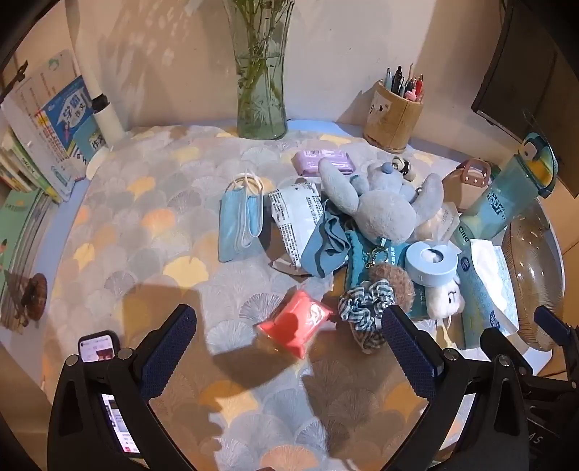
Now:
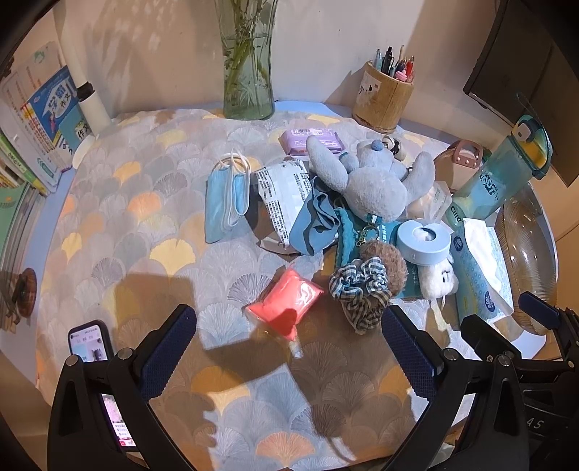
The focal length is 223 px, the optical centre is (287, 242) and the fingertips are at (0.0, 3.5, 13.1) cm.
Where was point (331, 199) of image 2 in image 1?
[342, 221]
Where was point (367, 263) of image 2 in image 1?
[376, 285]
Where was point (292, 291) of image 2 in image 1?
[302, 312]
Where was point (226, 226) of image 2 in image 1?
[239, 247]
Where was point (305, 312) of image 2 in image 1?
[314, 332]
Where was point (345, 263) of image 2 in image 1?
[354, 285]
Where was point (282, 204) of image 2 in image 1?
[295, 227]
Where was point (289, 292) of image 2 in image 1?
[299, 312]
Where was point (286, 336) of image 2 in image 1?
[295, 354]
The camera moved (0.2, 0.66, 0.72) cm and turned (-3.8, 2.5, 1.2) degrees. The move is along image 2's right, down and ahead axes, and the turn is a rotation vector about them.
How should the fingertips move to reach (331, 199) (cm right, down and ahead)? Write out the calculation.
Match in image 1: (342, 221)
Lens distortion: small
Corrected for the turn = (342, 221) rotated by (3.8, -2.5, -1.2) degrees = (332, 205)
Parallax in y = 205 − 199 = 6 px, too small to triangulate
Depth by eye ≈ 23.0 cm
Right of the camera ≈ 4.7 cm
Down from the camera ≈ -4.5 cm
From the fingertips = (right, down, depth) − fingertips = (4.7, -4.5, 23.0) − (0.0, 3.5, 13.1) = (4.7, -8.0, 9.9) cm
Between the fingers? no
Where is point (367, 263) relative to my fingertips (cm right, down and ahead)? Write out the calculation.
Match in image 1: (376, 285)
Lens distortion: small
Corrected for the turn = (376, 285) rotated by (3.8, -2.5, -1.2) degrees = (365, 268)
Parallax in y = 268 − 263 = 5 px, too small to triangulate
Depth by eye ≈ 19.4 cm
Right of the camera ≈ 7.4 cm
Down from the camera ≈ 1.9 cm
From the fingertips = (right, down, depth) − fingertips = (7.4, 1.9, 19.4) − (0.0, 3.5, 13.1) = (7.4, -1.6, 6.3) cm
Between the fingers? no
